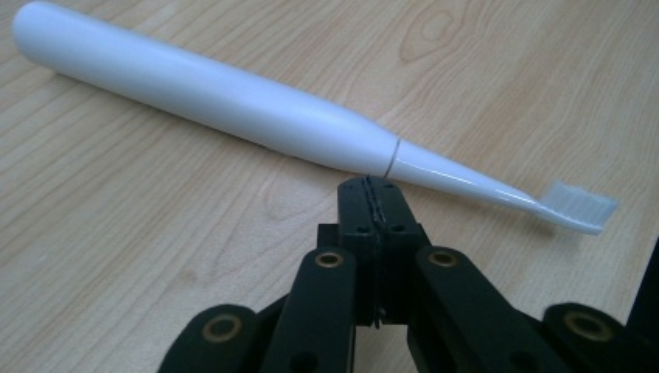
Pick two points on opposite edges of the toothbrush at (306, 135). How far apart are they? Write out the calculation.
Actual span ≈ 2.3 cm
Edge pixels: (299, 157), (319, 99)
Apparent span = sqrt((319 - 299)^2 + (157 - 99)^2) = 61 px
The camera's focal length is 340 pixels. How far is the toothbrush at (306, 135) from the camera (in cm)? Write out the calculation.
Depth = focal length * actual span / apparent span = 340 * 2.3 / 61 = 12.8 cm
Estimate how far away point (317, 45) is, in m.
0.161
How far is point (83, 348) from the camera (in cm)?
10.6
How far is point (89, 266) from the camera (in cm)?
11.5
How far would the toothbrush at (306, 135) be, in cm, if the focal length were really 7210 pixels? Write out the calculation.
Depth = focal length * actual span / apparent span = 7210 * 2.3 / 61 = 271.9 cm
